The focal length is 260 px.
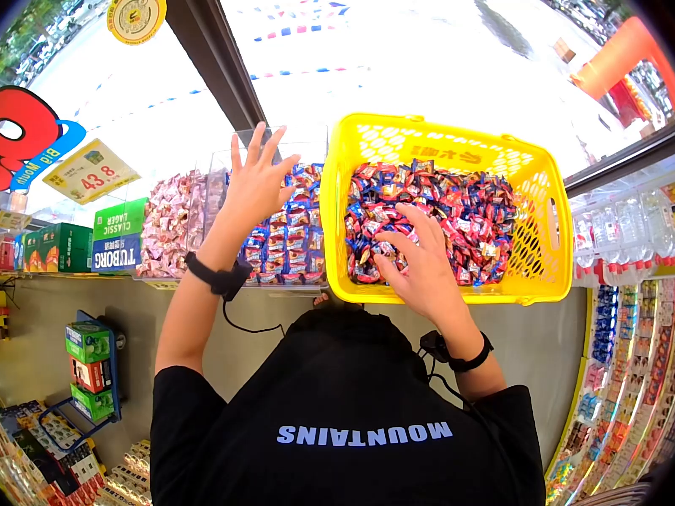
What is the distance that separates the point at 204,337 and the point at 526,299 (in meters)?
0.52

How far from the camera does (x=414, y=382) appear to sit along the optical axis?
0.959 feet

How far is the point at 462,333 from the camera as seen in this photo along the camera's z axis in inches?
11.99

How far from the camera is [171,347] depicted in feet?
0.95

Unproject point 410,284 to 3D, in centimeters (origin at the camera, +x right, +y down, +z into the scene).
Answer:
(9.2, 3.9, 31.5)

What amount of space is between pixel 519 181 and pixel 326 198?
475 mm

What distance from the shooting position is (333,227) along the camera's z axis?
0.36 metres

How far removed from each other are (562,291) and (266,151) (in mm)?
589

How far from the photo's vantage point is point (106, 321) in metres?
1.57

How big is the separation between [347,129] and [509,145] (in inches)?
12.28

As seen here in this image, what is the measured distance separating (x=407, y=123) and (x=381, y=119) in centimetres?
4.5

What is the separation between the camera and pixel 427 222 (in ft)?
1.09

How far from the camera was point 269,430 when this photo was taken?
0.20 meters

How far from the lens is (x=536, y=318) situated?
1.41m

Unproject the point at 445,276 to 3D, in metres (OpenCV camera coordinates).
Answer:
(0.136, 0.029, 0.304)

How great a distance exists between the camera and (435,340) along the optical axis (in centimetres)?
37.5

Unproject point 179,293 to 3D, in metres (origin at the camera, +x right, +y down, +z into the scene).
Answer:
(-0.221, 0.056, 0.309)
